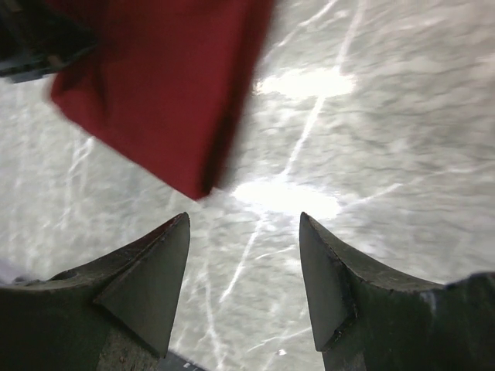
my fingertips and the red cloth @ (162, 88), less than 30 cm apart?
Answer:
Yes.
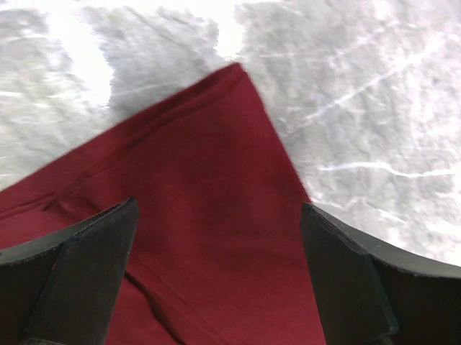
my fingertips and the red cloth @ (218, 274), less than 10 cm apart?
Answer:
Yes.
